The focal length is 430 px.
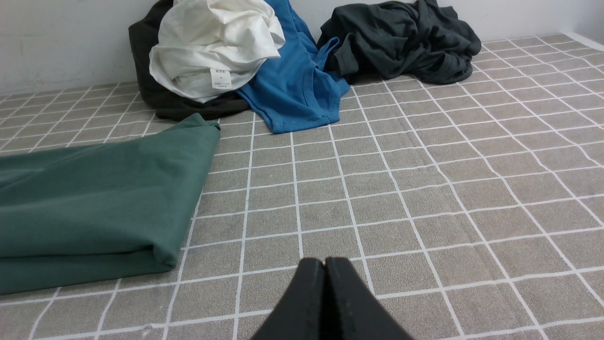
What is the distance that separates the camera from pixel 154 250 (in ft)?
1.080

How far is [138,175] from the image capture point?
416 millimetres

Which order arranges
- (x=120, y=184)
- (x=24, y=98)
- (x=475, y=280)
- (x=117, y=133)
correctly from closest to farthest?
(x=475, y=280)
(x=120, y=184)
(x=117, y=133)
(x=24, y=98)

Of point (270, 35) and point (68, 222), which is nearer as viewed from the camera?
point (68, 222)

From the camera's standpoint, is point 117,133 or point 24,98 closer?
point 117,133

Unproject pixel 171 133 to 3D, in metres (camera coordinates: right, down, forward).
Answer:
(-0.153, -0.048, 0.470)

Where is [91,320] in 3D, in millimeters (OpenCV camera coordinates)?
(-158, 103, 310)

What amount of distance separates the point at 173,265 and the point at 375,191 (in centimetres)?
19.3

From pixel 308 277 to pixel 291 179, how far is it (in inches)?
13.43

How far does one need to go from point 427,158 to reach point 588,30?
53.1 centimetres

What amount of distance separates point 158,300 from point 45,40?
599mm

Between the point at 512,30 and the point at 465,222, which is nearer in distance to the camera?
the point at 465,222

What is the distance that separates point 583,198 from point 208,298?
1.065 ft

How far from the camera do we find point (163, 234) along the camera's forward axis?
0.337 m

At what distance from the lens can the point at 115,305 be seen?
0.320 metres

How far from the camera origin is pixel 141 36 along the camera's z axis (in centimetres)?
65.1

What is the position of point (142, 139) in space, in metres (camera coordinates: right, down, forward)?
(-0.180, -0.042, 0.460)

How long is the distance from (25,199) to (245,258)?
0.232m

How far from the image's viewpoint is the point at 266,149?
498 mm

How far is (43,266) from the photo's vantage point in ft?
1.115

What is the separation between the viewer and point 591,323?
27.2cm

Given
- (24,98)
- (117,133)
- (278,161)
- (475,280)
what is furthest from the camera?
(24,98)

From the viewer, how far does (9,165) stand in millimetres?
512
